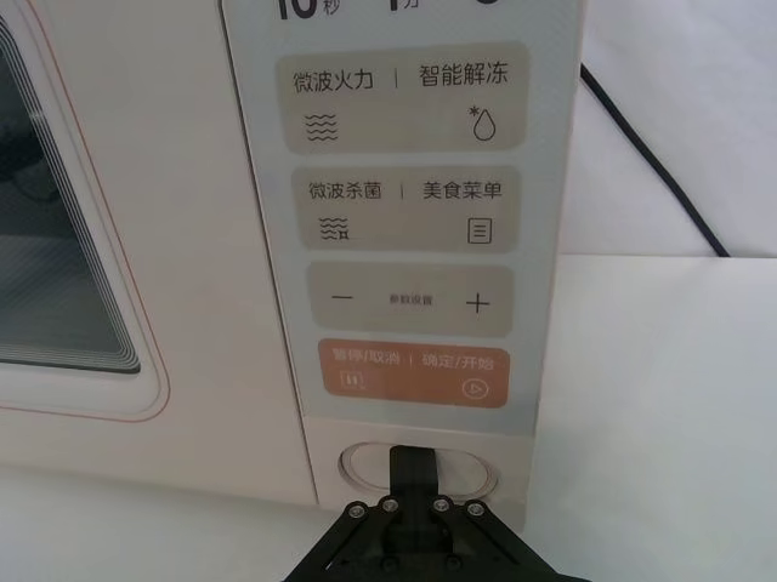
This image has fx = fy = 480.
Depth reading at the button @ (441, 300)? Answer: 13.5 cm.
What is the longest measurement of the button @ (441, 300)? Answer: 5.8 cm.
